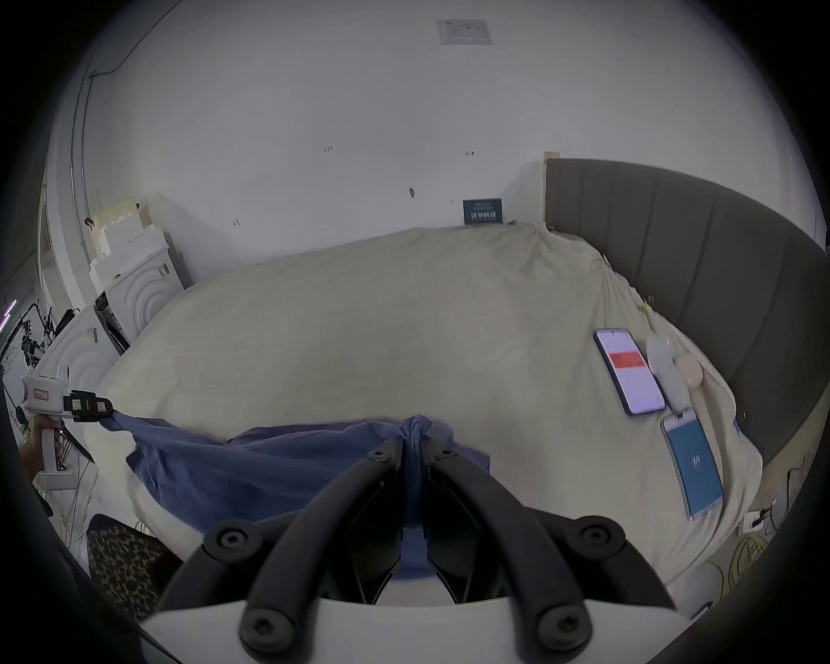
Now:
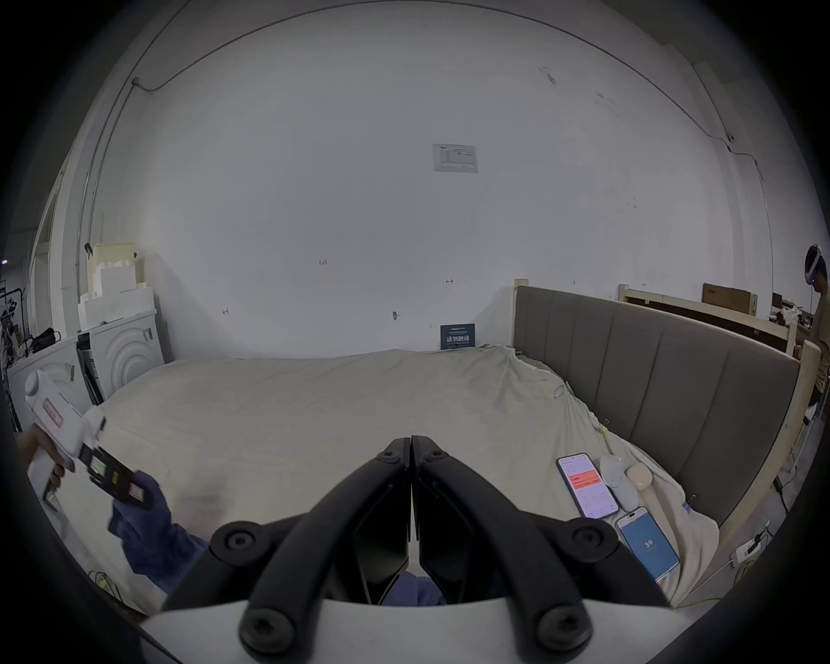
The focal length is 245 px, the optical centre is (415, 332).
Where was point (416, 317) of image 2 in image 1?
[435, 193]
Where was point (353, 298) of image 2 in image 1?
[365, 180]
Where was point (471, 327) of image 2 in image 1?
[497, 202]
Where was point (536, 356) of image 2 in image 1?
[570, 229]
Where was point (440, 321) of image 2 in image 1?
[462, 196]
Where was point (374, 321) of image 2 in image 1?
[390, 201]
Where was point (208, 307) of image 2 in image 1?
[218, 223]
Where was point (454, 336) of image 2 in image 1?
[479, 212]
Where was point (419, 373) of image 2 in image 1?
[439, 245]
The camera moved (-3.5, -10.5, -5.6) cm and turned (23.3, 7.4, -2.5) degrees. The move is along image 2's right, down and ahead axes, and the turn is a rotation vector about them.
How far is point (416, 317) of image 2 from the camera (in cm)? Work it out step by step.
Same point in image 1: (435, 193)
Lens distortion: too large to triangulate
Depth ≈ 119.3 cm
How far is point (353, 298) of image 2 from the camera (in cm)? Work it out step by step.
Same point in image 1: (365, 180)
Lens distortion: too large to triangulate
Depth ≈ 115.6 cm
